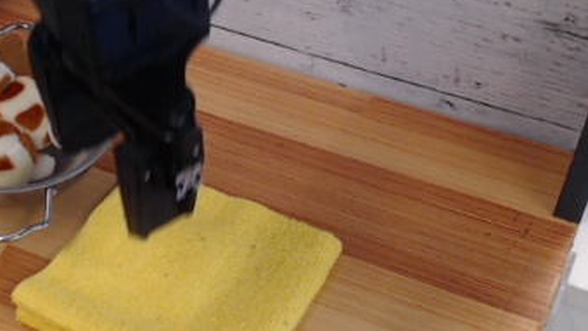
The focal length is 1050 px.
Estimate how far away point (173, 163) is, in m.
0.35
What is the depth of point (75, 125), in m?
0.42
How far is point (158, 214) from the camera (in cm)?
38.5
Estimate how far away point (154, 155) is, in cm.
35.0
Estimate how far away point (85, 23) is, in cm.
33.6
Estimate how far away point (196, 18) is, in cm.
35.9
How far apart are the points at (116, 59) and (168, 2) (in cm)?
2.5
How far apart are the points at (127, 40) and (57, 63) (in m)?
0.05
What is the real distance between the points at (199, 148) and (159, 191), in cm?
2.6
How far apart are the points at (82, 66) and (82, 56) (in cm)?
0.4
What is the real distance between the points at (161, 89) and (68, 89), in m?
0.07
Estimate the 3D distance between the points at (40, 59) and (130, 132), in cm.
4.9
